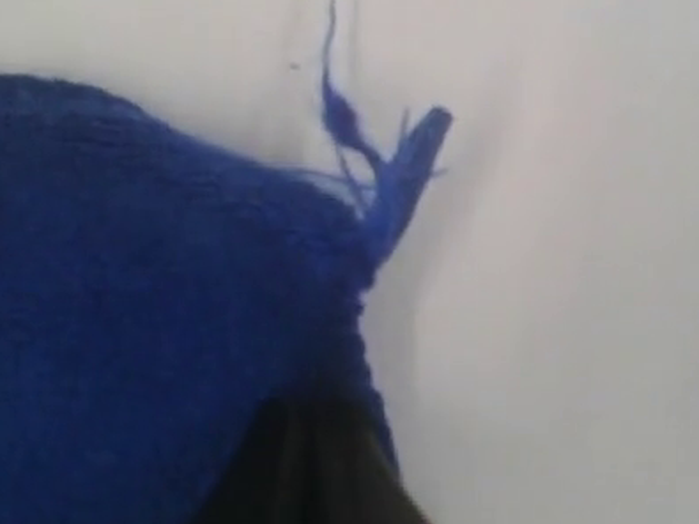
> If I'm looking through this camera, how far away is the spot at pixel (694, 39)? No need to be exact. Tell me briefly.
Close to 12 cm.
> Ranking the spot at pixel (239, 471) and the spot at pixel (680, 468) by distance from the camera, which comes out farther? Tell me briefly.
Looks like the spot at pixel (680, 468).
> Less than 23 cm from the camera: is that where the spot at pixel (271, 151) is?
Yes
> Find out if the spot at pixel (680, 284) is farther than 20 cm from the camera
No
